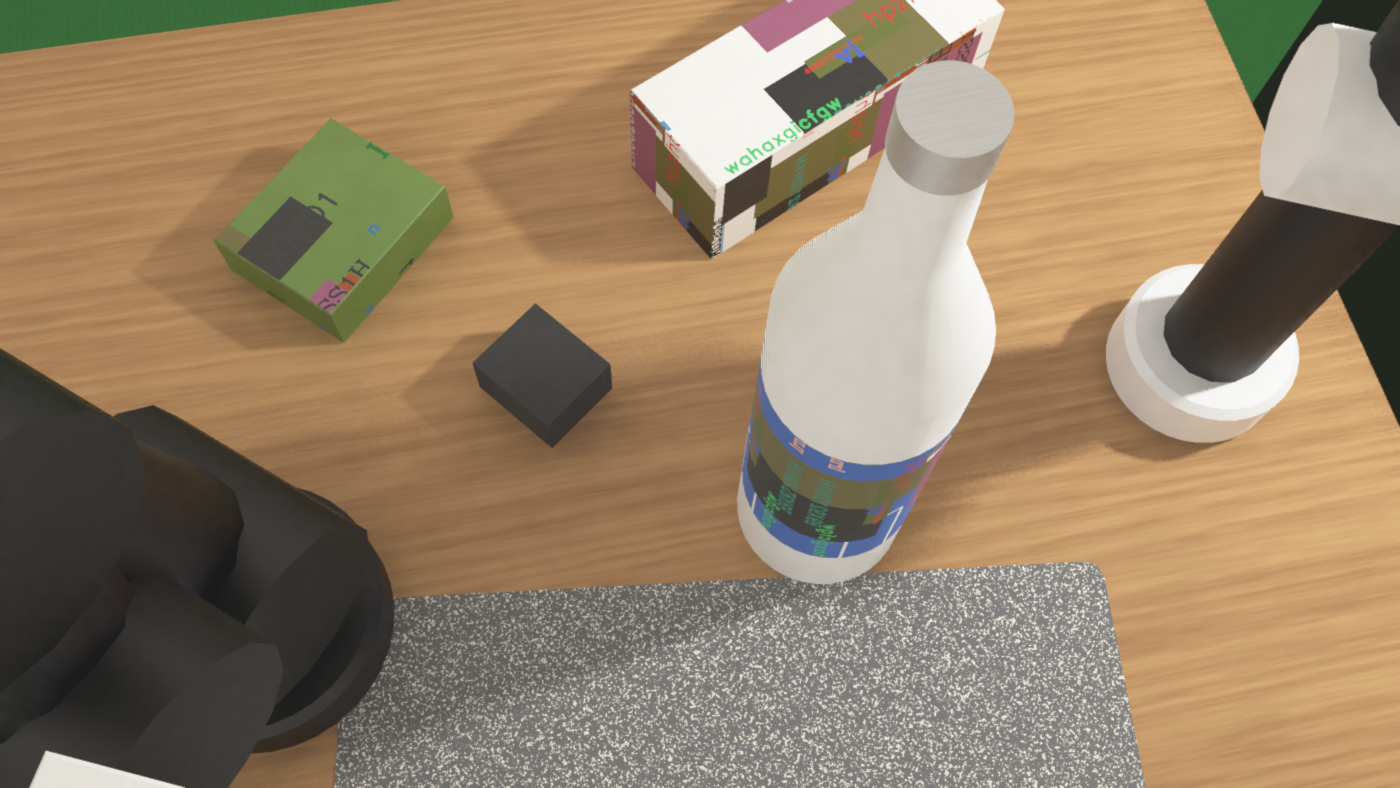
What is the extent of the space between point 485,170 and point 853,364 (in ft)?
1.086

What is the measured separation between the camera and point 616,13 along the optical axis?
714mm

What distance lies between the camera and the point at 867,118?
63.8cm

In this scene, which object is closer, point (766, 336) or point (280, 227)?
point (766, 336)

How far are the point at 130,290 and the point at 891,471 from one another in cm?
40.0

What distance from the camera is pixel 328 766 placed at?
0.544 metres

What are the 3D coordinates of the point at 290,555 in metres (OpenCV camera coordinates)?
(-0.141, 0.056, 0.442)

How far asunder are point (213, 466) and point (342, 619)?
86 millimetres

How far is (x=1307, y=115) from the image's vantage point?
447 millimetres

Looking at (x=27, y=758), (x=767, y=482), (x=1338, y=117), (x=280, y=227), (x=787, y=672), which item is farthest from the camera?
(x=280, y=227)

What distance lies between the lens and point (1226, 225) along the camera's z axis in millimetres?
669

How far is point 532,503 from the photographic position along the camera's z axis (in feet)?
1.952

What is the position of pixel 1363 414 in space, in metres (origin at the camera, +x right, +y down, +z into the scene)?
(0.324, 0.010, 0.627)

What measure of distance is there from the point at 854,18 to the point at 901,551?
10.32 inches

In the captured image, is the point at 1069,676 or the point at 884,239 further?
the point at 1069,676

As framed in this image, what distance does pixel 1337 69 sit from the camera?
429 millimetres

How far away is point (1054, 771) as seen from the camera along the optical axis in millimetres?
552
